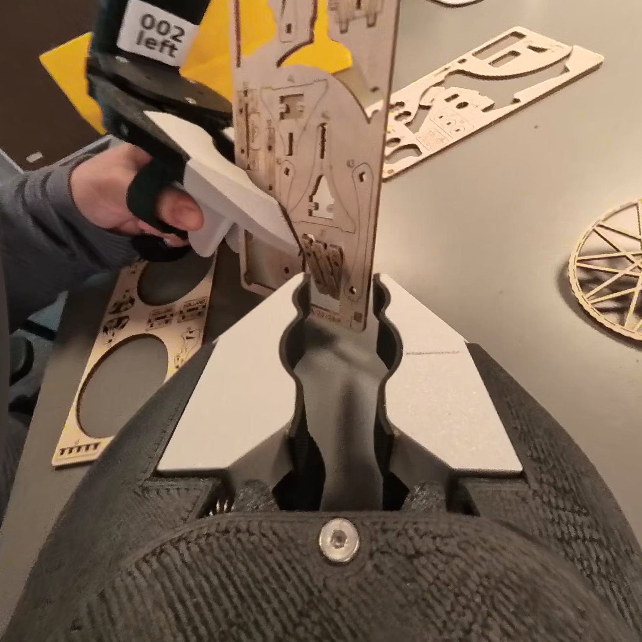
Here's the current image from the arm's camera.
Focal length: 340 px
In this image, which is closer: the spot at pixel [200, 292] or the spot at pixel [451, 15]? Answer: the spot at pixel [200, 292]
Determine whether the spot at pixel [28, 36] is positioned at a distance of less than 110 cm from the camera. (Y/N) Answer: N
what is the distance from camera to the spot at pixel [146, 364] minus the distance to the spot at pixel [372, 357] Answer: ~5.4 cm
